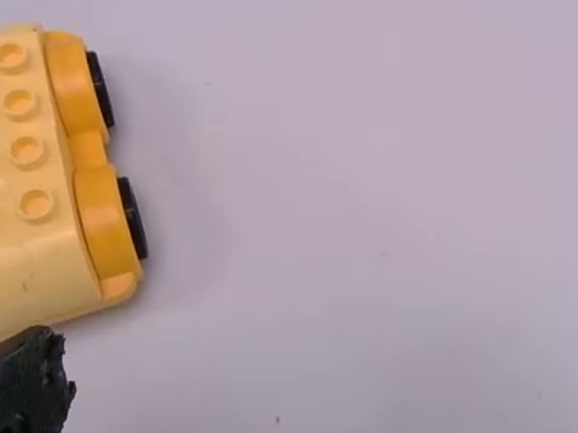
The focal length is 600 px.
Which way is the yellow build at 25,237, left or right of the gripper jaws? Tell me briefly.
To grasp the yellow build at 25,237, the jaws have to slide left.

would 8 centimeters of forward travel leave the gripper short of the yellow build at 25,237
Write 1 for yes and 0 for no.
0

